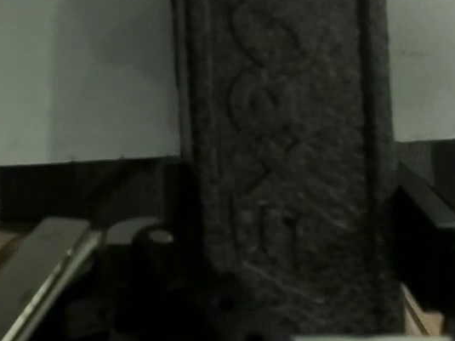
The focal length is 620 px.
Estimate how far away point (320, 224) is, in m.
0.149
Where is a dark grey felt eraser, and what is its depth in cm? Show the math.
Position in the image: (280, 24)
Endpoints: (181, 119), (390, 107)
Span in pixels = sqrt((390 - 181)^2 + (119 - 107)^2) = 209 px
Actual span ≈ 5.1 cm
Depth = focal length * actual span / span in pixels = 620 * 5.1 / 209 = 15.1 cm
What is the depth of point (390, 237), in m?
0.150
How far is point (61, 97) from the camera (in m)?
0.209
